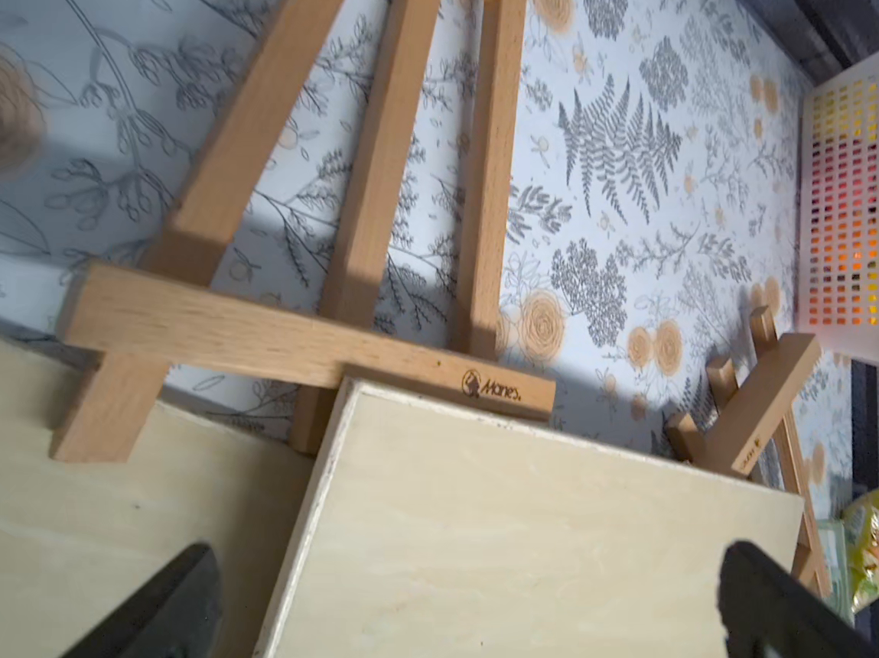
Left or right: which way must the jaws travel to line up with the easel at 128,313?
left
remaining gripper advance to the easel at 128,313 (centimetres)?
5 cm
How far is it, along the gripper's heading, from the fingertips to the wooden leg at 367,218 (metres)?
0.15 m
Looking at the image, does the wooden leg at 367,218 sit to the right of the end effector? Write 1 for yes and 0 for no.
0
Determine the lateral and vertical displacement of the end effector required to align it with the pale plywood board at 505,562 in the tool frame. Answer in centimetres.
2 cm to the right, 11 cm down
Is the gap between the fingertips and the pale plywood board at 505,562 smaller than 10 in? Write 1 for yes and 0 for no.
1
